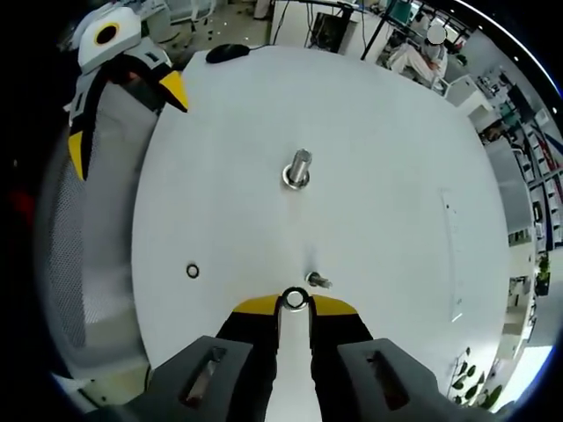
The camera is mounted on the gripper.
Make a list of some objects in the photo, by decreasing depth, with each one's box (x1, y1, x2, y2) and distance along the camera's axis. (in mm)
- metal bolt: [282, 149, 312, 190], 220 mm
- metal bolt: [305, 272, 333, 288], 201 mm

